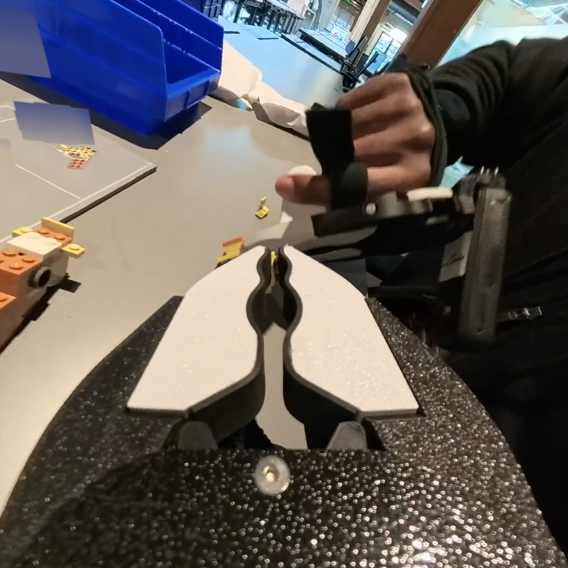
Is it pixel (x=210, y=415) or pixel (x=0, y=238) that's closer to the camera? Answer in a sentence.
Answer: From the camera's viewpoint, the closer of pixel (x=210, y=415) and pixel (x=0, y=238) is pixel (x=210, y=415).
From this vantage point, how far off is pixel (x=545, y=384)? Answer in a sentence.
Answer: Looking through the camera, pixel (x=545, y=384) is about 0.191 metres away.
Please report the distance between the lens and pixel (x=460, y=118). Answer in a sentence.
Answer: Looking through the camera, pixel (x=460, y=118) is about 0.293 metres away.
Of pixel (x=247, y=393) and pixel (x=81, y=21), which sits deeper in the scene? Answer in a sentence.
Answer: Seen from the camera, of pixel (x=247, y=393) and pixel (x=81, y=21) the further one is pixel (x=81, y=21).
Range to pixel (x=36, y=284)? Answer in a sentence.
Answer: Relative to the camera, pixel (x=36, y=284) sits at a depth of 0.141 metres.
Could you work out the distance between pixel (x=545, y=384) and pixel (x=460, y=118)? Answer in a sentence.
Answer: A straight line from pixel (x=545, y=384) to pixel (x=460, y=118) would be 0.249 metres long.
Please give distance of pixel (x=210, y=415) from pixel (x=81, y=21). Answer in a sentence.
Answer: The distance separating pixel (x=210, y=415) and pixel (x=81, y=21) is roughly 0.354 metres.
